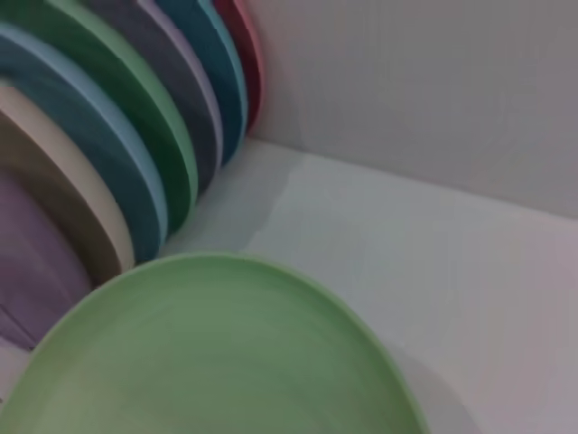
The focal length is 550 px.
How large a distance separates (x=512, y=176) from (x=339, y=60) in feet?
0.49

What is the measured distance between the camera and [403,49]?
355 mm

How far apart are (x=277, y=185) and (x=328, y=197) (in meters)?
0.05

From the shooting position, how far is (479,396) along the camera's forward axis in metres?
0.36

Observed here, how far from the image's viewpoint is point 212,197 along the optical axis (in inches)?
18.57

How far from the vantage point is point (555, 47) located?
1.054 ft

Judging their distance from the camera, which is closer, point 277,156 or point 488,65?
point 488,65

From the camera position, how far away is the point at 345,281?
1.365 ft

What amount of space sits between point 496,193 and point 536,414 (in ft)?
0.52

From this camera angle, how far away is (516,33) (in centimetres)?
32.3

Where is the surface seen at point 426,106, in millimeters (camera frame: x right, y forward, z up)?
(91, 380, 78)

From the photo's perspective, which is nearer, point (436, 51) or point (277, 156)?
point (436, 51)

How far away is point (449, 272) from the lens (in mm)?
407

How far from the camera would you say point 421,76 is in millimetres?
365

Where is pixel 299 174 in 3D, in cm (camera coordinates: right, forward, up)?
(0.4, 46.5, 3.7)

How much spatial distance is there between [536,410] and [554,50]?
0.724 ft

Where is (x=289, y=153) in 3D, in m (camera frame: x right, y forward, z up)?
(-0.005, 0.479, 0.057)

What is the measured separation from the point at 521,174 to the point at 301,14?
19.0cm

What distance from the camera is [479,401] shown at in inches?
14.02

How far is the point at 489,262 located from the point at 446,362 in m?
0.08
